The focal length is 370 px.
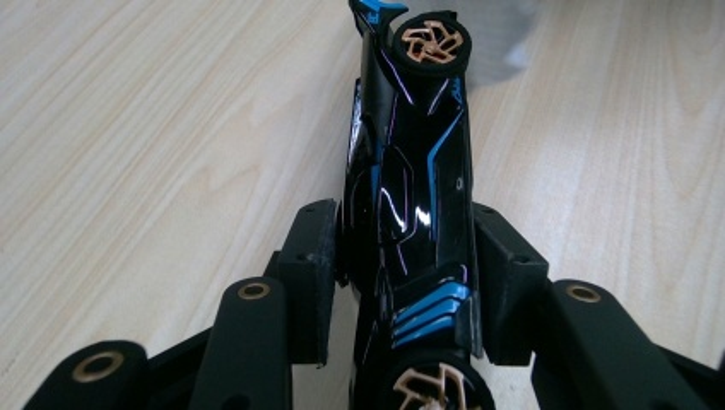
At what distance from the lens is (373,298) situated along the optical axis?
0.268ft

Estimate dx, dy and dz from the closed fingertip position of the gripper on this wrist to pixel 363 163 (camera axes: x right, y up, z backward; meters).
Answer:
(-0.010, 0.017, 0.017)

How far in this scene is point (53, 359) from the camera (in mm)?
137

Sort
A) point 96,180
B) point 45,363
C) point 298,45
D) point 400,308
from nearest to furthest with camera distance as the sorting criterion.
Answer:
point 400,308 < point 45,363 < point 96,180 < point 298,45

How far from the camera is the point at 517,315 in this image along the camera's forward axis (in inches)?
2.91

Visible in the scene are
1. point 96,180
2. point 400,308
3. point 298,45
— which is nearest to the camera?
point 400,308

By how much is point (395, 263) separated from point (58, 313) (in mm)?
144

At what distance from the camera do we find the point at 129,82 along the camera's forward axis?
7.52 inches

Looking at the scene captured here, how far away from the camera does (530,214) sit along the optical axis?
0.147 m

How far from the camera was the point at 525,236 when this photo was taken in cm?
14.3

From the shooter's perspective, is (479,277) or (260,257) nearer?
(479,277)

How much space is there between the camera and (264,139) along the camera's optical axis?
0.559 feet

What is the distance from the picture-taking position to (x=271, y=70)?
0.187 m

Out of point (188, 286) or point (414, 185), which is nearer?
point (414, 185)

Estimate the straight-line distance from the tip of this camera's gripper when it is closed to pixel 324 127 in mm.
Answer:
77

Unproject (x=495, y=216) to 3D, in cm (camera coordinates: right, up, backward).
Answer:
(3.3, -0.3, -9.2)

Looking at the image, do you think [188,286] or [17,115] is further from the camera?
[17,115]

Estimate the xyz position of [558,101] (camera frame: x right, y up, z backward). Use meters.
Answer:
(0.090, 0.047, -0.168)

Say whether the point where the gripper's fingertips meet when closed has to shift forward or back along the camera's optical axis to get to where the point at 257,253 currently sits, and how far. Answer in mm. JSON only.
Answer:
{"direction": "forward", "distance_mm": 36}

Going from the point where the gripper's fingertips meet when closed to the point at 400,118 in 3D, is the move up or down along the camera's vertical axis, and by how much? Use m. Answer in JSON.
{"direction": "up", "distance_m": 0.028}

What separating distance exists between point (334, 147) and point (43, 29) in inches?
7.61

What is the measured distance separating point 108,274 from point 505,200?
0.164 metres

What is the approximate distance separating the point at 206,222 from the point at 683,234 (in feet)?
0.616

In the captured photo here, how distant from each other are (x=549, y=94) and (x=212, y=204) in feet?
0.523

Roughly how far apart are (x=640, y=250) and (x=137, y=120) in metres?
0.226

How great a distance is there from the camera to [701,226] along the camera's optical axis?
0.459ft

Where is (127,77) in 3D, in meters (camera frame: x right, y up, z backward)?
(-0.122, 0.066, -0.193)
